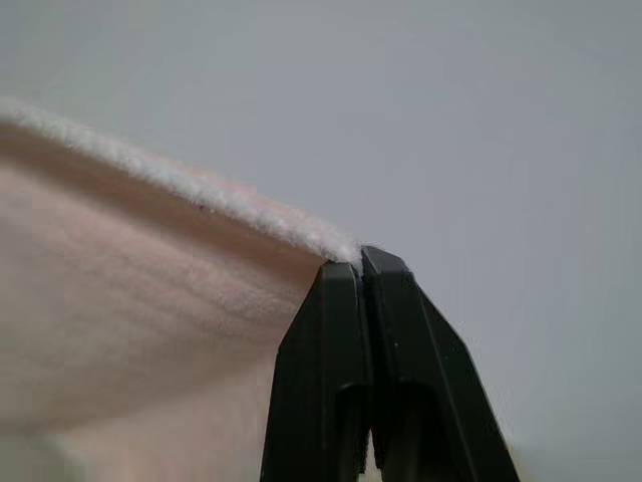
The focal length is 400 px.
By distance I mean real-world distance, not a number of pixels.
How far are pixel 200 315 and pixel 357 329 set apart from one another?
0.207 feet

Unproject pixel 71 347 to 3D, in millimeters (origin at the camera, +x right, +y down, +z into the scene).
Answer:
(-91, 40, 145)

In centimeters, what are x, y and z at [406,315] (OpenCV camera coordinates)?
(1.6, 1.3, 6.8)

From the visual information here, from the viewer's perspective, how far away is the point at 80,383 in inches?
6.16

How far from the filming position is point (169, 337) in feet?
0.411

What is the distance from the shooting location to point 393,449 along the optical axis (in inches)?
2.75

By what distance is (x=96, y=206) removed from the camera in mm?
117

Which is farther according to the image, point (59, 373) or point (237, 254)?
point (59, 373)

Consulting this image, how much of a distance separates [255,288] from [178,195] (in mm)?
31

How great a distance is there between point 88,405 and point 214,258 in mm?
111

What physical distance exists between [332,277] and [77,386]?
0.452 ft

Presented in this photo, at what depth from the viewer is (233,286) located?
10.5cm

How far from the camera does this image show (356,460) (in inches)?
2.71

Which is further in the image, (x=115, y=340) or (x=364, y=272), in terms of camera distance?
(x=115, y=340)

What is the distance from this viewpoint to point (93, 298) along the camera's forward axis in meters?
0.129

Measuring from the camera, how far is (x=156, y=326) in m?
0.124
